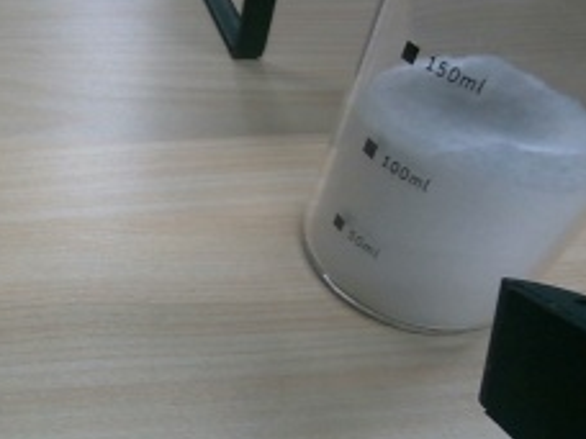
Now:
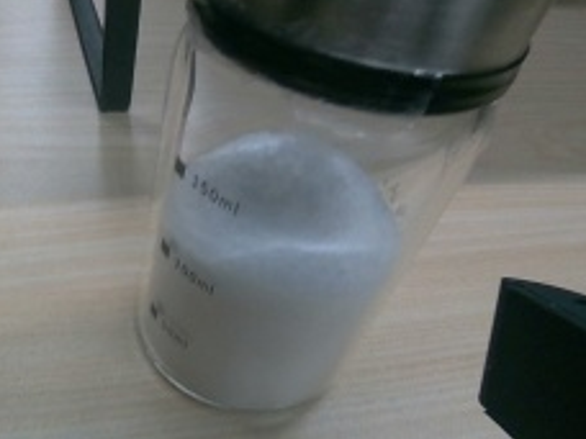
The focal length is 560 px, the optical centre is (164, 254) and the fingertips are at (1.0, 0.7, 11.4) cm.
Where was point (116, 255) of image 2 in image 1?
[269, 185]
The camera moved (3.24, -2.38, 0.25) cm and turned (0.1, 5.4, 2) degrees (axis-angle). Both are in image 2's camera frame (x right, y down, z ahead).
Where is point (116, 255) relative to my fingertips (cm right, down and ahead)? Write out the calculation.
In image 1: (269, 185)
Lens distortion: small
Corrected for the turn = (269, 185) rotated by (-0.1, -5.4, -2) degrees = (213, 184)
Parallax in x = 213 − 116 = 97 px
Pixels from centre = 213 − 164 = 49 px
Depth = (focal length × move right − pixels from centre × move ahead) ÷ parallax = (560 × 3.24 − 49 × 0.25) ÷ 97 = (1814.4 − 12.25) ÷ 97 = 1802.15 ÷ 97 = 18.6 cm
Right of the camera = (x − centre x) × depth ÷ focal length = (116 − 164) × 18.6 ÷ 560 = -1.6 cm
Down from the camera = (y − centre y) × depth ÷ focal length = (255 − 254) × 18.6 ÷ 560 = 0.0 cm
From the fingertips = (right, down, depth) − fingertips = (-1.6, 0.0, 18.6) − (1.0, 0.7, 11.4) = (-2.6, -0.7, 7.2) cm
Would the fingertips close on that exact spot? no
